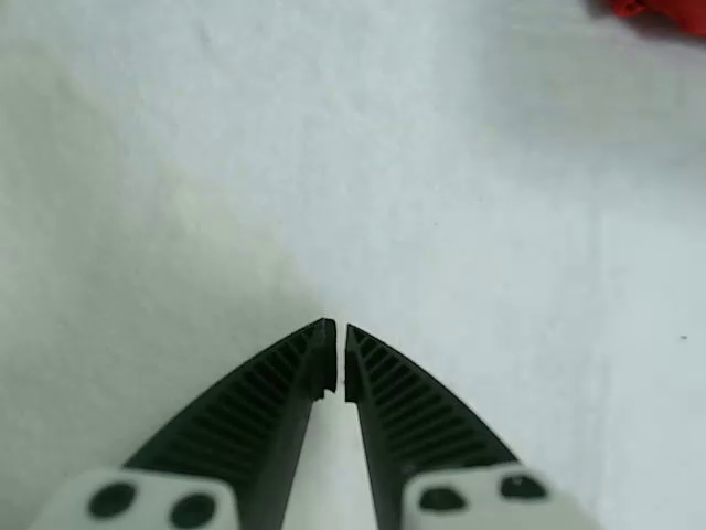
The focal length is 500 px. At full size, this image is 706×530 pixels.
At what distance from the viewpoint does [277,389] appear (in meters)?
0.104

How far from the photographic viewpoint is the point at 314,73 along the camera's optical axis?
150 millimetres

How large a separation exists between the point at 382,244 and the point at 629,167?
0.080 metres

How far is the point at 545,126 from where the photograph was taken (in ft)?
0.499

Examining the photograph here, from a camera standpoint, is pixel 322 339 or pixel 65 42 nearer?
pixel 322 339

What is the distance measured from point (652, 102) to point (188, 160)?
0.142 metres

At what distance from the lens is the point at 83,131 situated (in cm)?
14.4

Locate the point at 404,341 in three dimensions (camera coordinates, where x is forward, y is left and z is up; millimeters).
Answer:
(143, -12, -22)

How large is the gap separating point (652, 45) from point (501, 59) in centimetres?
4.9

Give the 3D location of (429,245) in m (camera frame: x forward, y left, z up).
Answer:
(0.146, -0.019, 0.006)

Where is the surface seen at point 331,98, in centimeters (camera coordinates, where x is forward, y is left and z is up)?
(14.9, 1.0, 5.0)

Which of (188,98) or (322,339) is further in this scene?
(188,98)

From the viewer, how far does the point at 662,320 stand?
0.148 m

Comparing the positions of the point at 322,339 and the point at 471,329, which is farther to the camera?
the point at 471,329

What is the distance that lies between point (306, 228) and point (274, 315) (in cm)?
2.7

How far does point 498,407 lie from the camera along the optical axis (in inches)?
5.62

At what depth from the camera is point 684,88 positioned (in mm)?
156

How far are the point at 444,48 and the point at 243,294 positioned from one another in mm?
96

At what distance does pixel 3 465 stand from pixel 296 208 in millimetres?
105

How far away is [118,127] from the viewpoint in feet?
0.474

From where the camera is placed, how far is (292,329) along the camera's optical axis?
0.142 m
